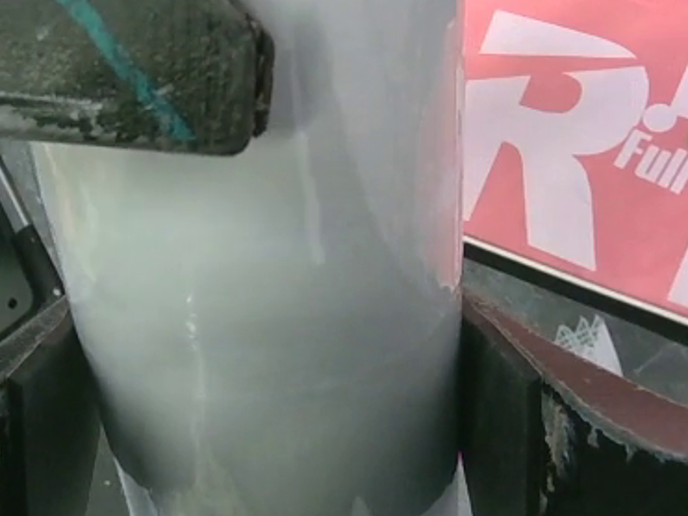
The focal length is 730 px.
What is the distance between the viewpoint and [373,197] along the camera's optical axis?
0.310 ft

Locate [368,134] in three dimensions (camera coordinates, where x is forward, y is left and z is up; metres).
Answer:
(0.091, -0.003, 0.016)

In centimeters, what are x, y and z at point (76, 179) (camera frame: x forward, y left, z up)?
(9.4, 3.5, 1.0)

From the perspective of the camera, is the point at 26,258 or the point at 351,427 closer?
the point at 351,427

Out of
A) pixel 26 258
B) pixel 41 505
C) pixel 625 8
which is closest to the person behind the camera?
pixel 41 505

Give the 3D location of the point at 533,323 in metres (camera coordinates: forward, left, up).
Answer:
(0.344, -0.086, -0.030)

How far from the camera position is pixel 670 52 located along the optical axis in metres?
0.324

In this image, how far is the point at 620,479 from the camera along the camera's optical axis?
0.262ft

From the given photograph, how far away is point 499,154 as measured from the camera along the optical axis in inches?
13.43

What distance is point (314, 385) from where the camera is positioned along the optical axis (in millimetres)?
103

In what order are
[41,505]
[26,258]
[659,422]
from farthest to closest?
1. [26,258]
2. [41,505]
3. [659,422]

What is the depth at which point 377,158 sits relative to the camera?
3.65 inches

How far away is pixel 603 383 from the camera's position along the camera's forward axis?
0.098 m

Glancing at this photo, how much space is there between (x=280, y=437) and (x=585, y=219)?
252 mm

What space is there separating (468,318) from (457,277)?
1.5cm

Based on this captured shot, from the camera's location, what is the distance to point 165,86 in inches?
2.62

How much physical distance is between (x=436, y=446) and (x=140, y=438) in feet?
0.159

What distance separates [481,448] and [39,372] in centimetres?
7.6

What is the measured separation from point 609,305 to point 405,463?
0.229 m

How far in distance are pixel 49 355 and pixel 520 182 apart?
26.4 cm

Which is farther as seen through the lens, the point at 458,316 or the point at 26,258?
the point at 26,258

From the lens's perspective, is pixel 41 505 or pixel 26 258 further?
pixel 26 258

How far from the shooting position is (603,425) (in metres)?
0.083
